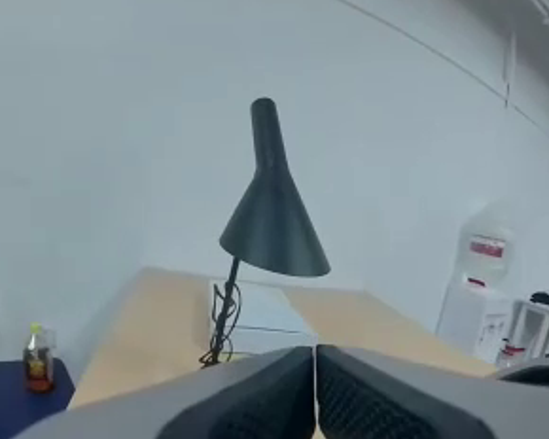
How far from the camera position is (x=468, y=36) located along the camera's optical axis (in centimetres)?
133.2

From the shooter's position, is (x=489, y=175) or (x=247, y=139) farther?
(x=489, y=175)

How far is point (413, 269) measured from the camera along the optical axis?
1378mm

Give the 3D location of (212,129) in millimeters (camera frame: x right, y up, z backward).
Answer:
(-240, 342, -1061)

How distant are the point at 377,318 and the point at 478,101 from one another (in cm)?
144.8

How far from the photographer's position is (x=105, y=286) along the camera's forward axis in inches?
40.33

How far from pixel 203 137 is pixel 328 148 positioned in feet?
1.705

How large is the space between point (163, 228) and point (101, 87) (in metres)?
0.580

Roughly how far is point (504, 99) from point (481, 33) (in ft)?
1.558

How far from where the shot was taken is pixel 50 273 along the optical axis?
3.171 ft

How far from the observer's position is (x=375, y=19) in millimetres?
1170

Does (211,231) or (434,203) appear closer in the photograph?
(211,231)

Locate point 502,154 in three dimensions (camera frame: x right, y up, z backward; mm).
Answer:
(1480, 415, -1494)

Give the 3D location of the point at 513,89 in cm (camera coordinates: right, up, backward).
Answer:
(166.6, 90.4, -148.1)

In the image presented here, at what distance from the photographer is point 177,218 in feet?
3.497

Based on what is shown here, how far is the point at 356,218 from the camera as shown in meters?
1.257

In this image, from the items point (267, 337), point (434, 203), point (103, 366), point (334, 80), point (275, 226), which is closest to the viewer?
point (275, 226)

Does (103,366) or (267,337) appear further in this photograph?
(267,337)

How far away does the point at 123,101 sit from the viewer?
3.171 feet

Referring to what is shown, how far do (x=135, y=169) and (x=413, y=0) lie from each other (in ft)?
5.397

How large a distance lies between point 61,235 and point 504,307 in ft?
6.978

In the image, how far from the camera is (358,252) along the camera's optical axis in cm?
127.9

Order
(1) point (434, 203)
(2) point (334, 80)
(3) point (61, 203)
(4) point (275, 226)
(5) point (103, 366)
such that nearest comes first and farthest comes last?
(4) point (275, 226), (5) point (103, 366), (3) point (61, 203), (2) point (334, 80), (1) point (434, 203)
